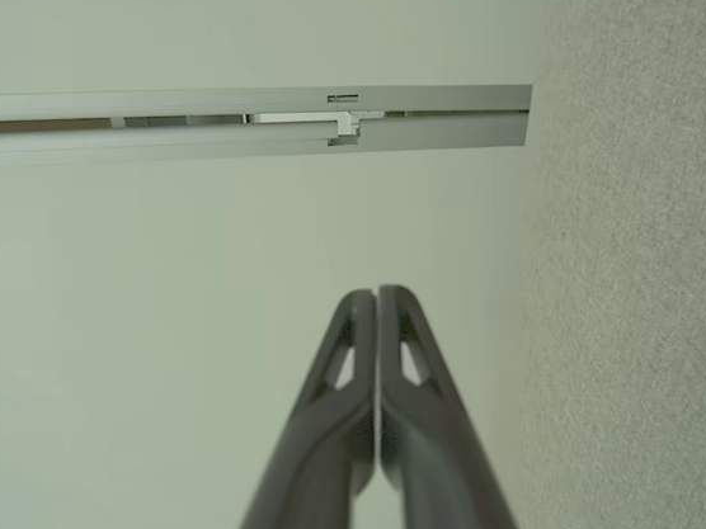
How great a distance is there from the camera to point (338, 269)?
84.6 cm

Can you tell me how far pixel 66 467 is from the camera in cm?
102.3

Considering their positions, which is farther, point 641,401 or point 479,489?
point 641,401

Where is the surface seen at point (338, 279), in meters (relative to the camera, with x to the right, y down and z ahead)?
(-0.020, 0.021, 0.849)

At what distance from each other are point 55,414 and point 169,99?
54.2 cm

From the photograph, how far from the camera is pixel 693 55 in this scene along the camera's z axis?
0.215 metres

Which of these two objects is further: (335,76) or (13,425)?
(13,425)

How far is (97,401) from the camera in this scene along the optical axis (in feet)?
3.113

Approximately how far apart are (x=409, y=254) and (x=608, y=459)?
1.839 ft

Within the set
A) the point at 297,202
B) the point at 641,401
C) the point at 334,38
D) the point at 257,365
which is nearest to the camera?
the point at 641,401

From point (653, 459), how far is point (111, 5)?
2.136ft

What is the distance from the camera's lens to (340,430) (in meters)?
0.076

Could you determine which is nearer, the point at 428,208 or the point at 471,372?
the point at 428,208

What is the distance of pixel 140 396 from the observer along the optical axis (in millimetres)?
949

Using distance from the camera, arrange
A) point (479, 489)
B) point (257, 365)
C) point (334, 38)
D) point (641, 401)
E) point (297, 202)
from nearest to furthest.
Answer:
point (479, 489) → point (641, 401) → point (334, 38) → point (297, 202) → point (257, 365)

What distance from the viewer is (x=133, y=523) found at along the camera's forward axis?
111.5cm

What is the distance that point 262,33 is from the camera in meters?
0.677

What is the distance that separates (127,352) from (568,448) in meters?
0.709

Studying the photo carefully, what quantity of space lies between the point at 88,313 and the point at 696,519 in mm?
798

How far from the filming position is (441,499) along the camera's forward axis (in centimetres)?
6.9

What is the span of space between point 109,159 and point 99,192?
0.051 meters

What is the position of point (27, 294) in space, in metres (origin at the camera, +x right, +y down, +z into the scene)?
(-0.432, 0.041, 0.835)

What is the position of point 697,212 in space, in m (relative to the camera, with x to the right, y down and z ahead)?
(0.119, -0.018, 0.216)
